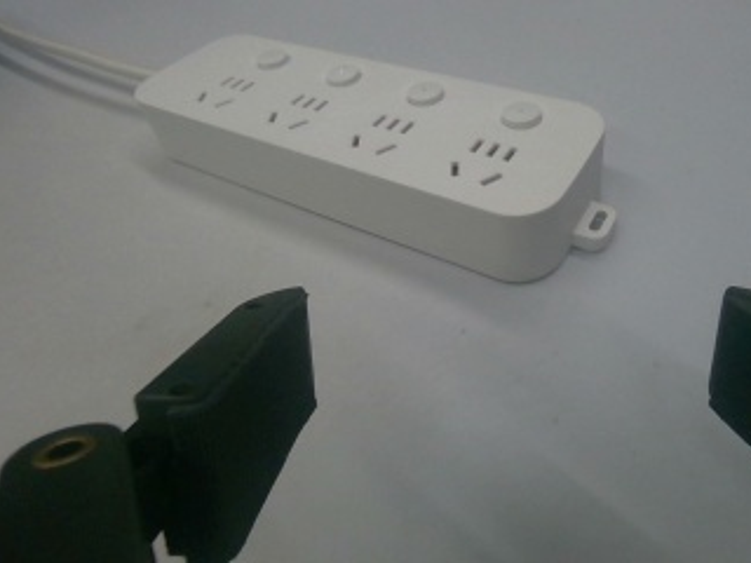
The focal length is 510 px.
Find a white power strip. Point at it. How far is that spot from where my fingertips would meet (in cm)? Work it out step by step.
Where the fingertips would meet: at (494, 320), depth ≈ 11.2 cm
White power strip: at (442, 160), depth ≈ 17.2 cm
Forward = object depth - fingertip depth = 17.2 - 11.2 = 6.0 cm
Right of the fingertips ≈ -1.3 cm
Down from the fingertips ≈ -5.0 cm
Straight-line distance = sqrt(forward^2 + right^2 + down^2) = sqrt(6.0^2 + (-1.3)^2 + (-5.0)^2) = 7.9 cm
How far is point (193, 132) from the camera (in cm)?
21.0
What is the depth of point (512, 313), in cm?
16.8
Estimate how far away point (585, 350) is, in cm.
15.6
